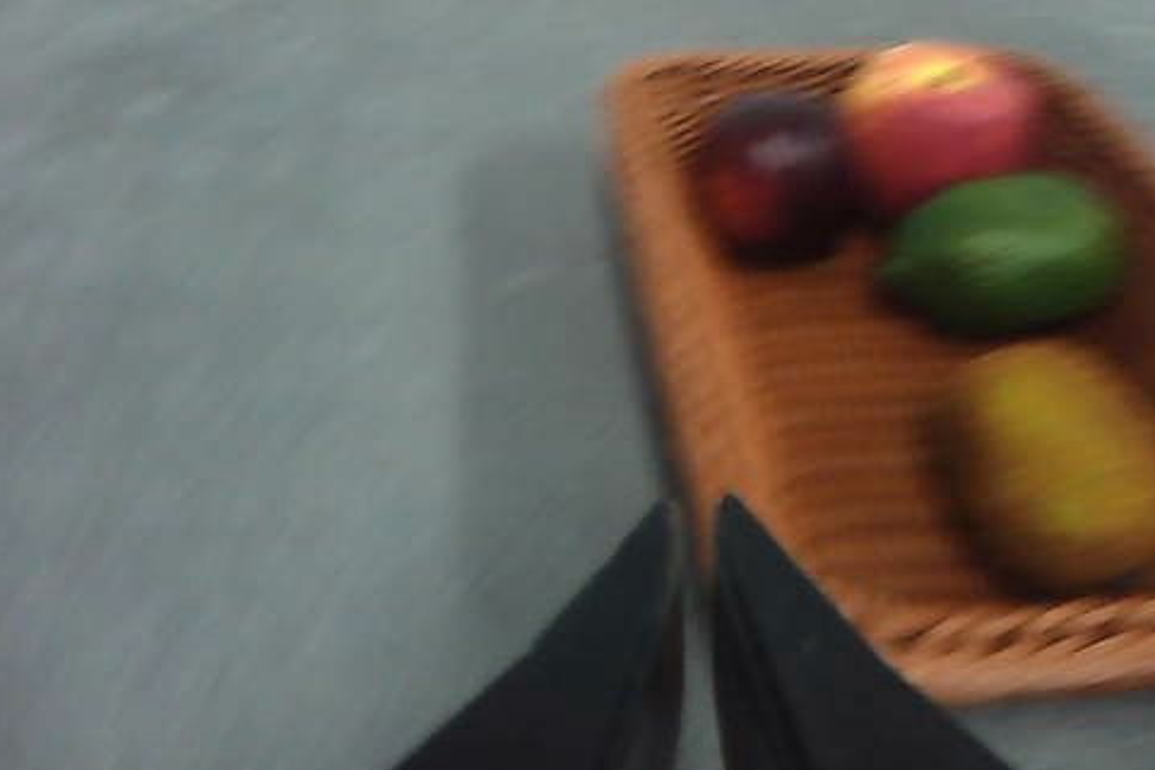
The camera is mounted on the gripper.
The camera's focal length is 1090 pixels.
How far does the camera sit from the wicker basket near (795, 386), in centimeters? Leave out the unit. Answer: 36.2
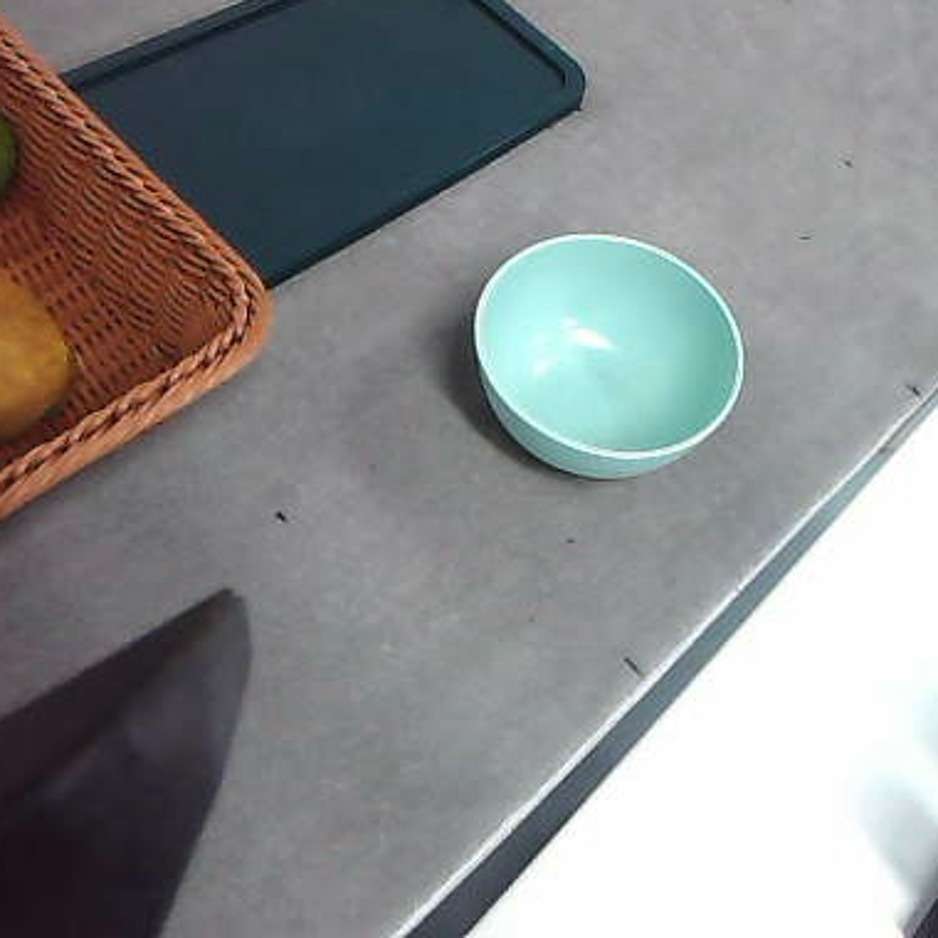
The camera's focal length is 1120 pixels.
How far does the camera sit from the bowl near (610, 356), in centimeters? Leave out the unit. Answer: 54.7
